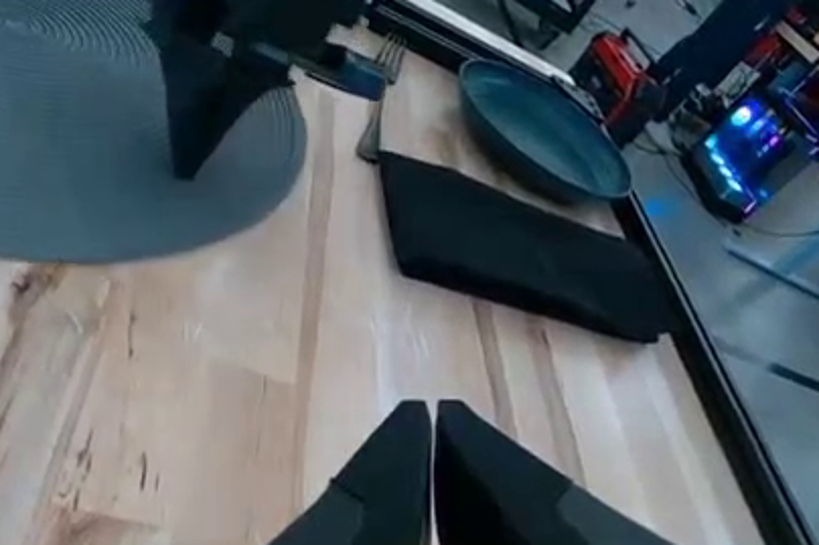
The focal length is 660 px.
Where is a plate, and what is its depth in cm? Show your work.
Position in the image: (542, 134)
Edge pixels: (462, 64), (611, 199)
Size in pixels = sqrt((611 - 462)^2 + (199 - 64)^2) = 201 px
True size: about 19.0 cm
Depth = focal length * true size / size in pixels = 660 * 19.0 / 201 = 62.4 cm
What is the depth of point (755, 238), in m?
3.38
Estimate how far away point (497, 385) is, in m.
0.38
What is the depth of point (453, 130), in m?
0.58
